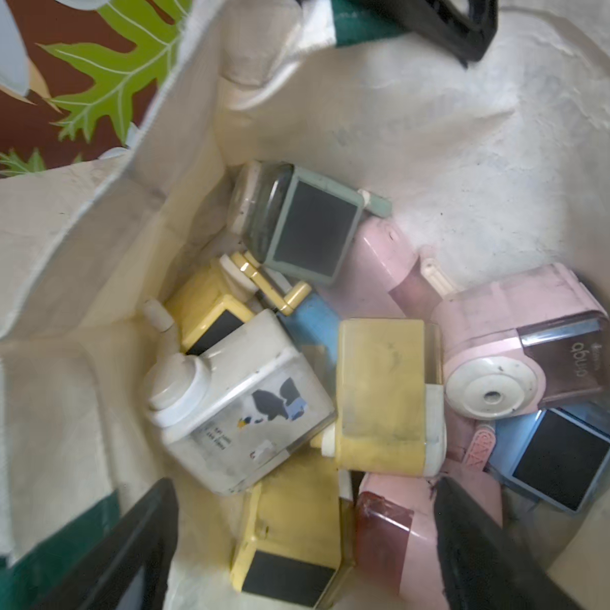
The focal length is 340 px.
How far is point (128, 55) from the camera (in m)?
0.39
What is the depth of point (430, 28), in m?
0.13
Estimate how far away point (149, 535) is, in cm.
7.9
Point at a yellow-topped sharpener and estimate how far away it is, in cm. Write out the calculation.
Location: (294, 553)
Edges: (242, 513), (352, 536)
Span in pixels = √((352 - 242)² + (536 - 513)²) = 112 px
Real span ≈ 6.1 cm
Depth = focal length · real span / span in pixels = 340 · 6.1 / 112 = 18.5 cm
